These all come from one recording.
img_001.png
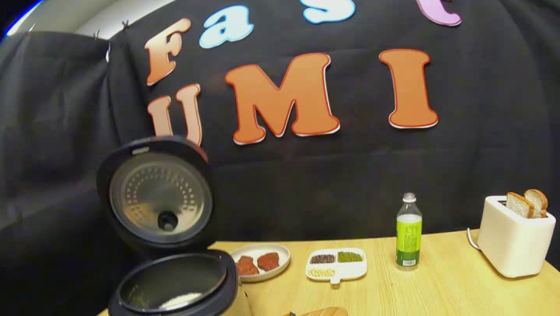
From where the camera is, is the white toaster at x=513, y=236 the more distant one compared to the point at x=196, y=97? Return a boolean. false
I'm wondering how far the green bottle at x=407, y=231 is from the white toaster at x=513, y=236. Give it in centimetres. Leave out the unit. 24.7
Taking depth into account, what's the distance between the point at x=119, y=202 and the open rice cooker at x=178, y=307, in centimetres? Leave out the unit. 24.1
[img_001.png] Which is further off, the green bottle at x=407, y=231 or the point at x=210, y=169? green bottle at x=407, y=231
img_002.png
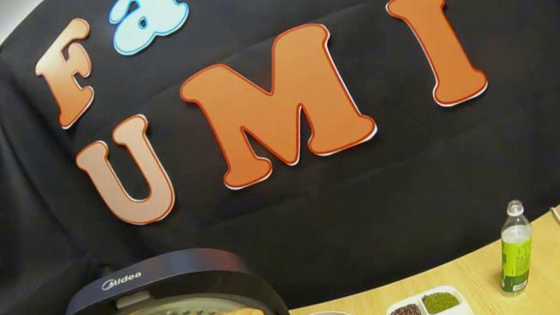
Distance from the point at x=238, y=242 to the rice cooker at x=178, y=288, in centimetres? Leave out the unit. 54.4
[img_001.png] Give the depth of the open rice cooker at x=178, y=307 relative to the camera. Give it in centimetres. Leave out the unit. 25.3
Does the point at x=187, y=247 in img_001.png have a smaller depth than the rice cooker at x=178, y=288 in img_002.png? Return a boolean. false
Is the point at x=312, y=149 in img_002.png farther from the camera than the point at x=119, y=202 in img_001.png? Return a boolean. true
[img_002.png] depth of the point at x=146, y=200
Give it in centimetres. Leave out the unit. 75.1
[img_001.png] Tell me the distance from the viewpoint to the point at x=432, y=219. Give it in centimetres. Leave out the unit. 67.4
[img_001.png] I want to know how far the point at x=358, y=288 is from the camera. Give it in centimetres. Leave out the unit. 45.0
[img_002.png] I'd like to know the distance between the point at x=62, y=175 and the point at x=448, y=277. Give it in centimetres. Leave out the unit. 114.8
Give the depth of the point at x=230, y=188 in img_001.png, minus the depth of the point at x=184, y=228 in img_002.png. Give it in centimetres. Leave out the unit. 15.9
